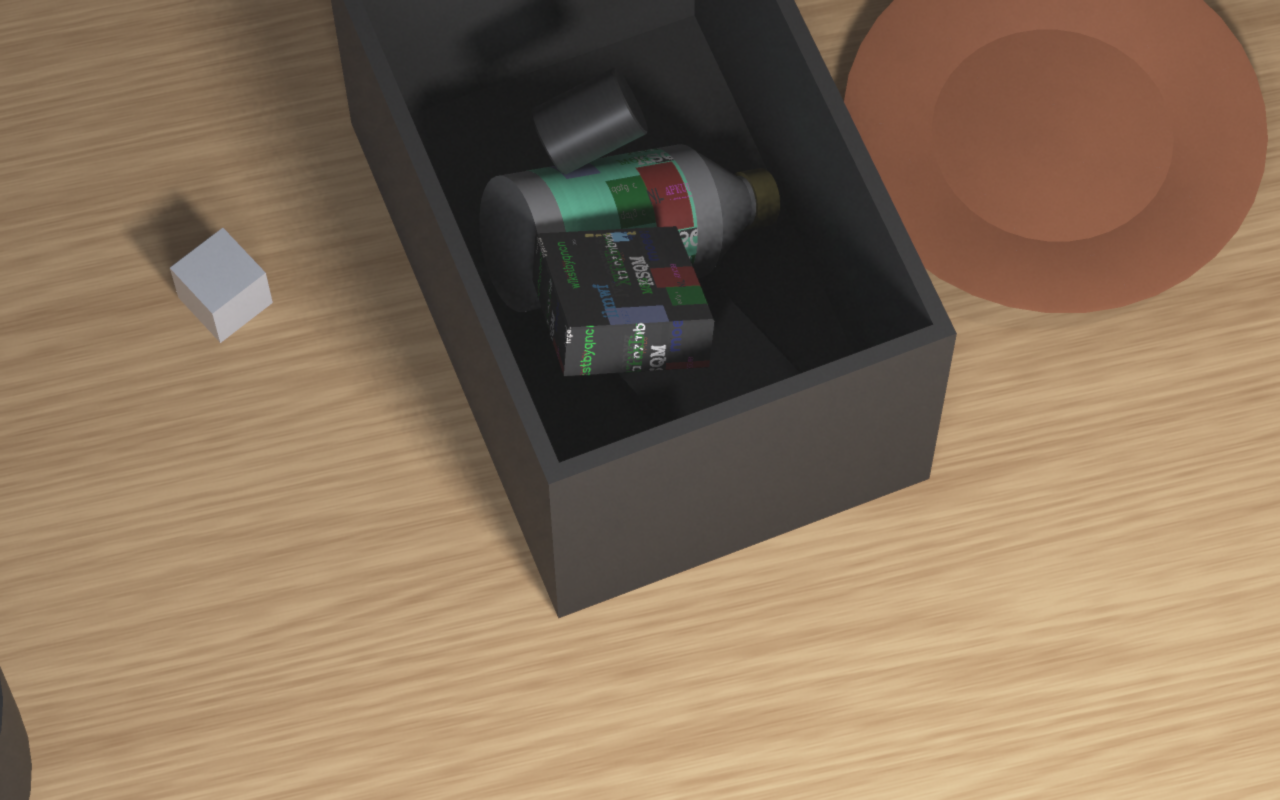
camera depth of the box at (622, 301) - 5 ft
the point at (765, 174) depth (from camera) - 6 ft
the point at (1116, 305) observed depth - 6 ft
